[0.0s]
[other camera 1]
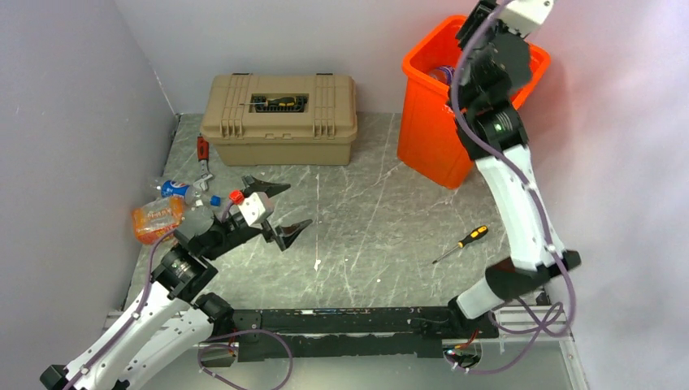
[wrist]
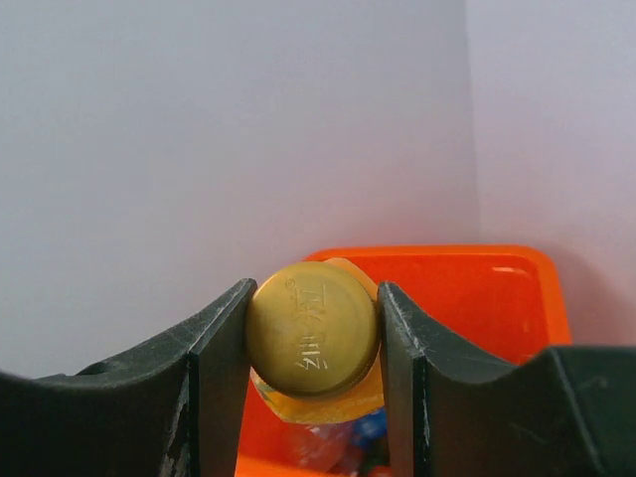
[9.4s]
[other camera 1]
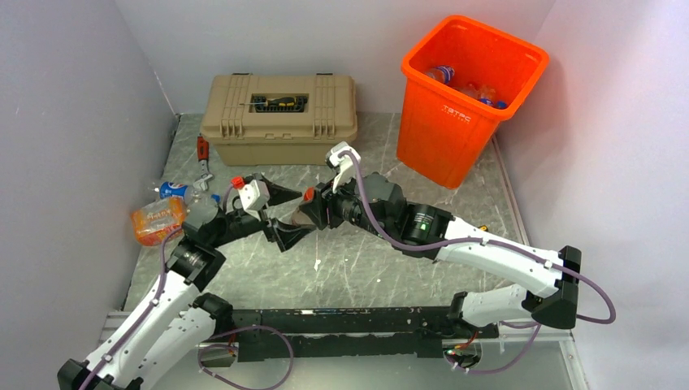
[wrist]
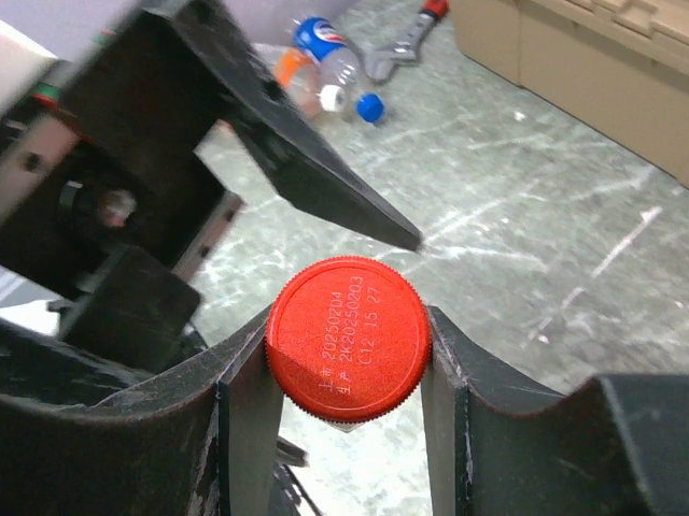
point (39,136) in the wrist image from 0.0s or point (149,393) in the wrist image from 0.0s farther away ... Point (39,136) in the wrist image from 0.0s.
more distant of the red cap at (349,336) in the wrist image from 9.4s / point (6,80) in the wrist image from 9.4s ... Point (6,80) in the wrist image from 9.4s.
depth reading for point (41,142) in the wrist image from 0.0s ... 442 mm.
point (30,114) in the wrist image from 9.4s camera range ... 143 mm.
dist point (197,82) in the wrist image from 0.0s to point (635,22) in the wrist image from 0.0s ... 403 mm.
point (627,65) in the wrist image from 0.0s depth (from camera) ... 338 mm.
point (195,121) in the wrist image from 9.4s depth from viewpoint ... 178 mm.
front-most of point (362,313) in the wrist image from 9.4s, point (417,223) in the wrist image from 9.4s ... Point (362,313) in the wrist image from 9.4s.
